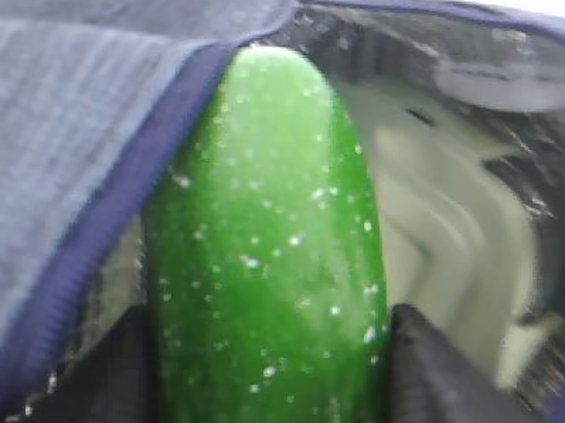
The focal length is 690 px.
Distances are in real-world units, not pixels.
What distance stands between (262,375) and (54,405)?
0.091 feet

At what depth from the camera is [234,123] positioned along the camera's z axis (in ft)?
0.324

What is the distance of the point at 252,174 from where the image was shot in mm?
97

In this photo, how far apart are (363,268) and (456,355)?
0.018m

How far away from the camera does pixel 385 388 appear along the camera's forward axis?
0.339ft

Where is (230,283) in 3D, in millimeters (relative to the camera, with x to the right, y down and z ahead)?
(-7, 10, 98)

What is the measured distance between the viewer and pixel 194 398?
0.100 meters

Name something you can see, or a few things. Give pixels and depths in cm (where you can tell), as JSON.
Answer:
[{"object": "pale lunch box", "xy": [442, 234]}, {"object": "cucumber", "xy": [265, 319], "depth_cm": 9.7}]

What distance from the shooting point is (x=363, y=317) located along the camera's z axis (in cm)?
10.0

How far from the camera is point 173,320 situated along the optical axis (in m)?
0.102

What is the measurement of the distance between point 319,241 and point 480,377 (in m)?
0.028

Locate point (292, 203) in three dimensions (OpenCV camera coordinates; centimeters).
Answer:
(0.1, -0.1, 9.8)

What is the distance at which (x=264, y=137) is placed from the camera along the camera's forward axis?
3.87 inches

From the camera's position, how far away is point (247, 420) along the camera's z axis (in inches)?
3.89
